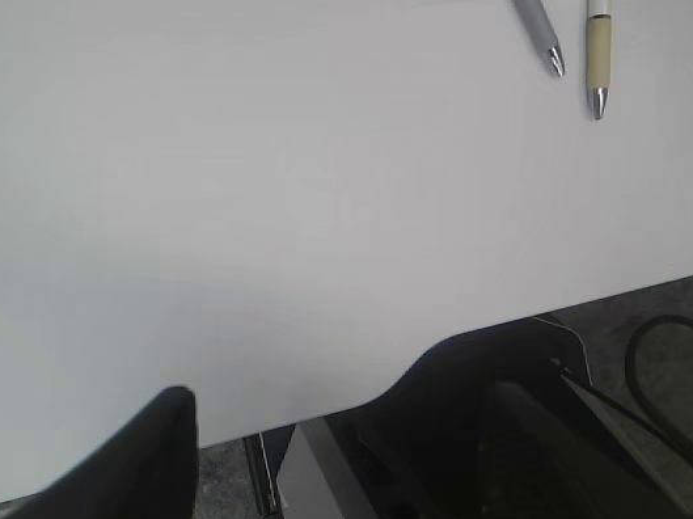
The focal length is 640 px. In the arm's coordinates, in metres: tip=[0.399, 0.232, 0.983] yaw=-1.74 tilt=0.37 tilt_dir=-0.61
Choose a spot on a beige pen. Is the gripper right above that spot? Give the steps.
Beige pen: pixel (599, 24)
Where the gripper would land: (264, 309)
Error right in the image ≈ 0.179 m
Error up in the image ≈ 0.154 m
Image right, in the arm's axes = (cos(yaw), sin(yaw)) = (cos(-1.74), sin(-1.74)) = (-0.168, -0.986)
Image up, in the arm's axes = (-sin(yaw), cos(yaw)) = (0.986, -0.168)
Move = error right × image right + error up × image up = 0.179 × (-0.168, -0.986) + 0.154 × (0.986, -0.168) = (0.122, -0.202) m
Target = tip + move = (0.399, 0.232) + (0.122, -0.202) = (0.521, 0.030) m
Length of the move = √(0.122² + (-0.202)²) = 0.236 m
Lined up (within 0.02 m)? 0.236 ≥ 0.02, so no
